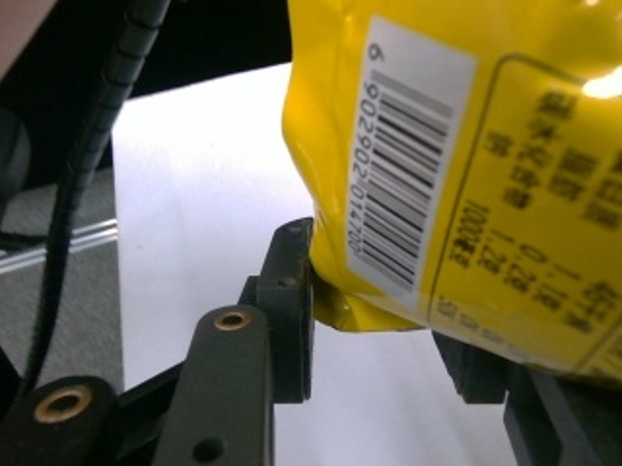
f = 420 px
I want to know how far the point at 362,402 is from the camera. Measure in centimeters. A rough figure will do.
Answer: It's roughly 18cm from the lens.
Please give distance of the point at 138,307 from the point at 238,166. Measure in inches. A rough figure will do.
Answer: Around 4in.
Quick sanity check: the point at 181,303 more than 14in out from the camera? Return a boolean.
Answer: false
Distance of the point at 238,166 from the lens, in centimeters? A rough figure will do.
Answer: Close to 29cm.
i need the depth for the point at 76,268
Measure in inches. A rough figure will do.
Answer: It's 43in away.
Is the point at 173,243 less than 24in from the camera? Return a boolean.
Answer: true
